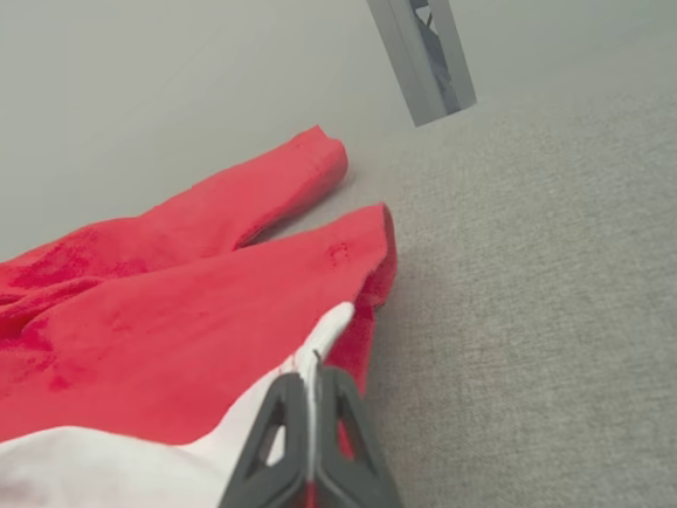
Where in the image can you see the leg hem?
(323, 344)

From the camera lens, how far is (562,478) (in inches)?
4.78

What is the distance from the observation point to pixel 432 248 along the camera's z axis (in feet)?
0.70

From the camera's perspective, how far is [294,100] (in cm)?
63.6

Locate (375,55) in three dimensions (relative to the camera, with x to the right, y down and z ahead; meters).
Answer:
(0.035, -0.193, 0.607)

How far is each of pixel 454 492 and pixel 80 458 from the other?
0.09 m

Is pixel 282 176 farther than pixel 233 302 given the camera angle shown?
Yes

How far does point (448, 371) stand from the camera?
16.0 centimetres

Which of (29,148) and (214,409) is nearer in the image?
(214,409)

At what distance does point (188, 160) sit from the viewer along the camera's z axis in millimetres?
686

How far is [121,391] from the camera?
0.18 metres

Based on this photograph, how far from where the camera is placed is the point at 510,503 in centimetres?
12.1

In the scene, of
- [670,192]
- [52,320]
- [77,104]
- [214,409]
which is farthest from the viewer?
[77,104]

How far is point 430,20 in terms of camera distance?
1.944 ft

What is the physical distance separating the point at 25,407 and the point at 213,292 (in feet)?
0.26

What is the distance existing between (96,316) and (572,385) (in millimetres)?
183

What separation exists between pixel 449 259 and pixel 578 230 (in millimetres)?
41

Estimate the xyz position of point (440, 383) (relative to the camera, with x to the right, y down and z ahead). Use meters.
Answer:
(0.028, 0.036, 0.157)
